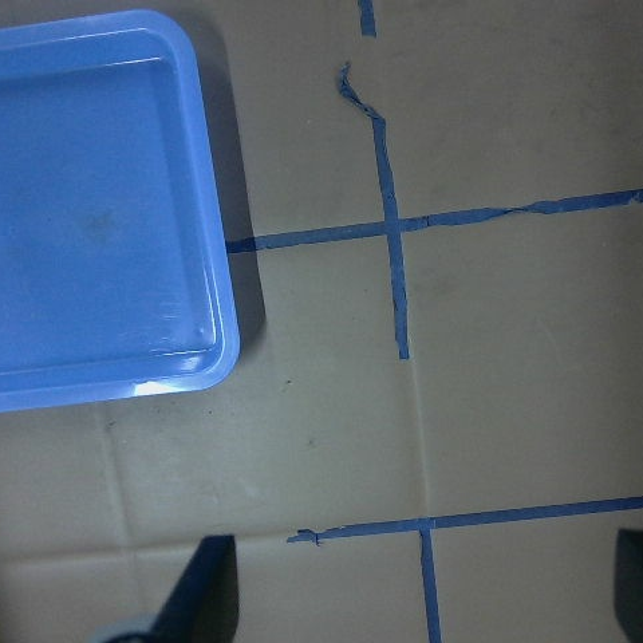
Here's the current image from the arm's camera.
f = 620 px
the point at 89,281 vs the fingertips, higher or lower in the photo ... higher
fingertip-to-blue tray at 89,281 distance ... 40 cm
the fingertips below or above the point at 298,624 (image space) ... above
